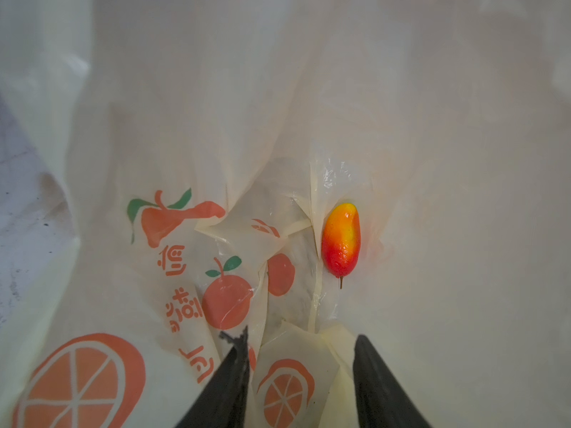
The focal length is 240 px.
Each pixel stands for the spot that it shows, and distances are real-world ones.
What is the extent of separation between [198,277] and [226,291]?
0.028 m

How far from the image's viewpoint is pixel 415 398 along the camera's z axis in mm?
227

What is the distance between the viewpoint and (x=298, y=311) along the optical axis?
0.887ft

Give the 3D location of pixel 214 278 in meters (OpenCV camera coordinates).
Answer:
(-0.065, 0.056, 0.230)

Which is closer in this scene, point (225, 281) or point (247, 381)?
point (247, 381)

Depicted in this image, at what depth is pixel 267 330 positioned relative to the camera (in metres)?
0.246

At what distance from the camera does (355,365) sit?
3.60 inches

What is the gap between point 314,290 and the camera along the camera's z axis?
29.0 cm

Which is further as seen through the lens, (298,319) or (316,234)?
(316,234)

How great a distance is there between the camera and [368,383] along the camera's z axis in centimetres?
7.5

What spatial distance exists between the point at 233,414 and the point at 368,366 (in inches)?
1.76

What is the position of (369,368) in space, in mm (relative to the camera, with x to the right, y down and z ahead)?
(27, 46, 75)

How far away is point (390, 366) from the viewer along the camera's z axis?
0.256 metres

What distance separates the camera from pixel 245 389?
8.8 cm

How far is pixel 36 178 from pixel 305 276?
0.244 meters

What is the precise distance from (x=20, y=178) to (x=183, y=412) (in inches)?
7.27

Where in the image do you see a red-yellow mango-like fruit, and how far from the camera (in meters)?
(340, 241), 0.274 meters

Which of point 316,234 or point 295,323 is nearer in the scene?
point 295,323
